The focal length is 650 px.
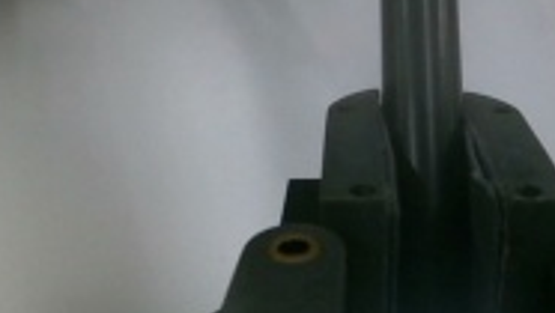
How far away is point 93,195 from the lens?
21.6 centimetres

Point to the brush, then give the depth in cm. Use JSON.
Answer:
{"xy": [422, 1], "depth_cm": 8.6}

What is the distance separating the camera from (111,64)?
0.857 feet

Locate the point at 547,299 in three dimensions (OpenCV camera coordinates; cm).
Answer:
(3.0, 1.6, 7.1)

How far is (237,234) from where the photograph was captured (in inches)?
7.68

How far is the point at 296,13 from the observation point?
264 millimetres

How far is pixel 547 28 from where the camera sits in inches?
9.07

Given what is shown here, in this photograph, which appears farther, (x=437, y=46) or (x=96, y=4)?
(x=96, y=4)

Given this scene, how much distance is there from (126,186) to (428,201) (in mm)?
149

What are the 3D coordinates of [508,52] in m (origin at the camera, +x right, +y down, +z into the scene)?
(0.084, -0.038, 0.225)

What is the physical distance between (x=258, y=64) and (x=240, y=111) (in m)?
0.03

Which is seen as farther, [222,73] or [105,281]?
[222,73]

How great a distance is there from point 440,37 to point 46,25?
0.24m

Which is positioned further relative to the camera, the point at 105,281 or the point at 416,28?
the point at 105,281

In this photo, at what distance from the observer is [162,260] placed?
19.4 centimetres

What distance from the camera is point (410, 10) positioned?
3.41 inches

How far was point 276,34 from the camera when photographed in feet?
0.84

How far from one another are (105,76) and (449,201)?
0.20 m
